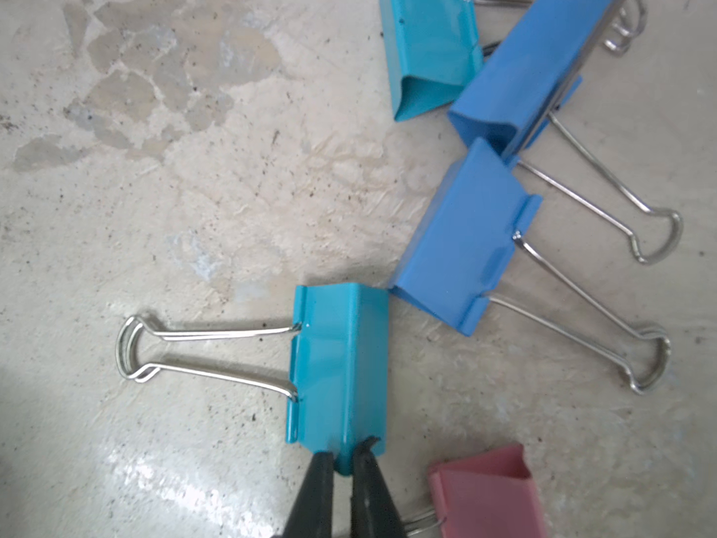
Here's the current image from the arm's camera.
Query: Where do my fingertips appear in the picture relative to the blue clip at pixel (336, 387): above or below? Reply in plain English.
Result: In the picture, the fingertips are below the blue clip at pixel (336, 387).
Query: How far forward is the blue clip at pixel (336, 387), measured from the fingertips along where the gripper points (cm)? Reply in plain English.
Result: Looks like 1.7 cm.
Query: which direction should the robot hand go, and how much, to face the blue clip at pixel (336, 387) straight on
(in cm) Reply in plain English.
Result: Move 0.3 cm left and 1.4 cm up.
